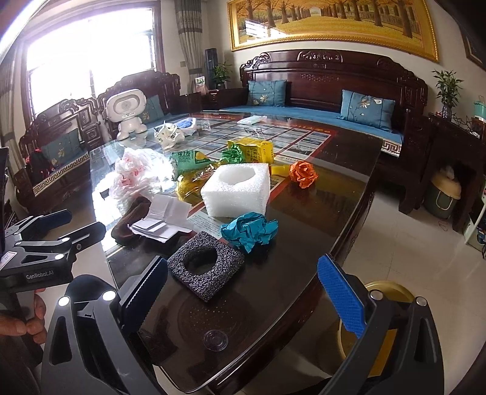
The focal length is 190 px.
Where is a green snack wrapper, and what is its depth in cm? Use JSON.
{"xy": [233, 155], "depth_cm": 41.6}
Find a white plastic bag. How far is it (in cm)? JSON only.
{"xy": [144, 172], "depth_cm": 36.1}
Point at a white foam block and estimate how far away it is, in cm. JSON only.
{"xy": [237, 190], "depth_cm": 24.0}
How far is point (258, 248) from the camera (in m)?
0.23
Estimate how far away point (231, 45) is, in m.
1.89
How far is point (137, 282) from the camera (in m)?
0.08
